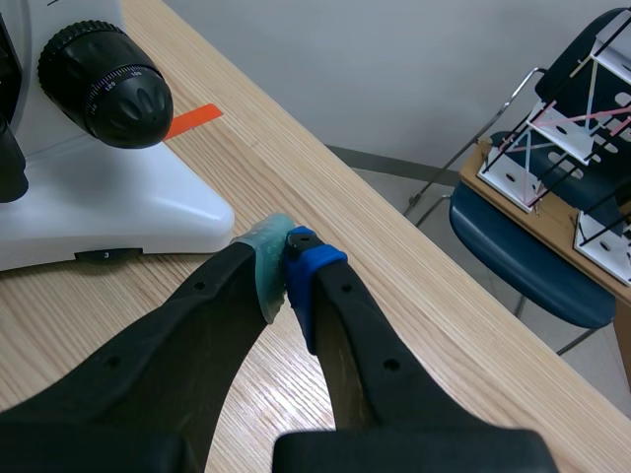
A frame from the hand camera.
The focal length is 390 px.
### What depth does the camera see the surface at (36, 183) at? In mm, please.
about 237 mm

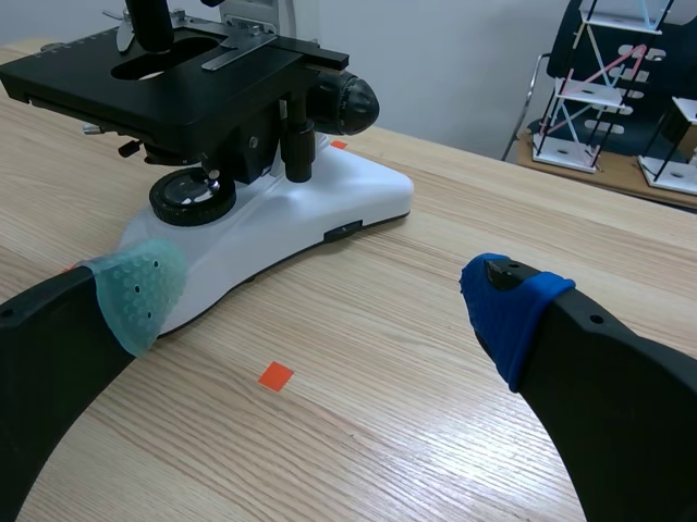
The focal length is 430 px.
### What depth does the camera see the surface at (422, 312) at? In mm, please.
about 365 mm

